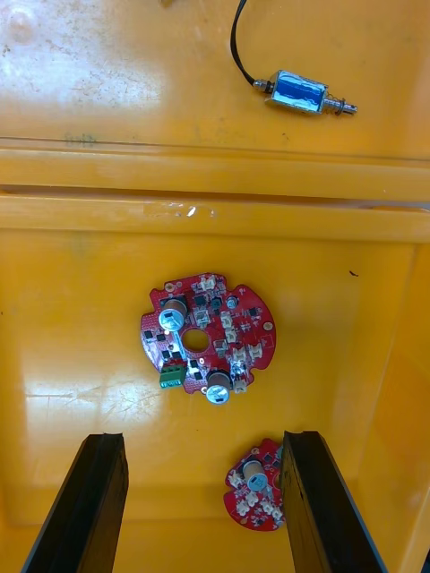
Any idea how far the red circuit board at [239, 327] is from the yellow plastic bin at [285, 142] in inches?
around 4.7 in
